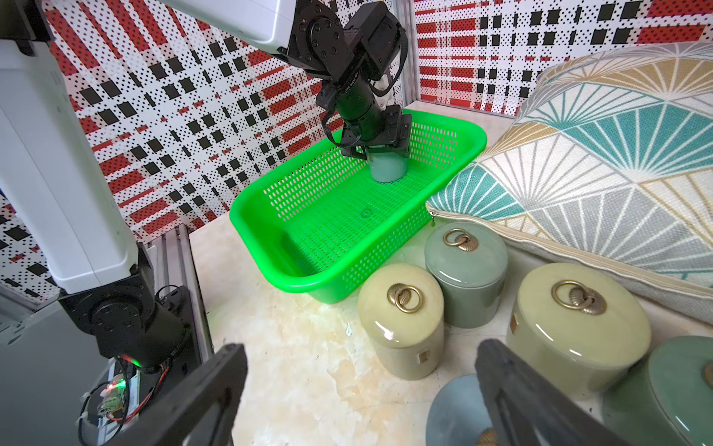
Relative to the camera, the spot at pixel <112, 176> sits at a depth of 461 millimetres.
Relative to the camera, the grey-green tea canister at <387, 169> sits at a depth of 483 millimetres.
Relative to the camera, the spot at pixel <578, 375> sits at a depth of 187 millimetres.
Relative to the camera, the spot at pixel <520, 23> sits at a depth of 512 millimetres.
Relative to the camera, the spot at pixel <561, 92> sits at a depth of 278 millimetres.
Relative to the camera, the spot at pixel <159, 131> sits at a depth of 475 millimetres.
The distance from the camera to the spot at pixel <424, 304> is 218 millimetres.
